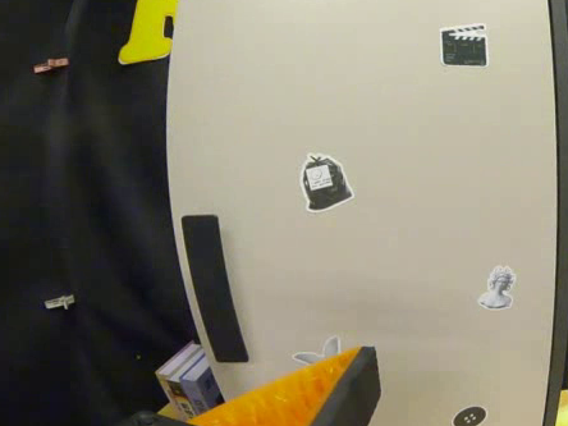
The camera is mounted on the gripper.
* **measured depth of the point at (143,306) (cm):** 103
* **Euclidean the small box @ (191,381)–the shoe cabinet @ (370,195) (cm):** 47
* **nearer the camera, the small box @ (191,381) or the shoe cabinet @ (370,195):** shoe cabinet
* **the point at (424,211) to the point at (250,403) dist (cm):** 24
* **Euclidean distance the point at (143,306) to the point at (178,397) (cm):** 47
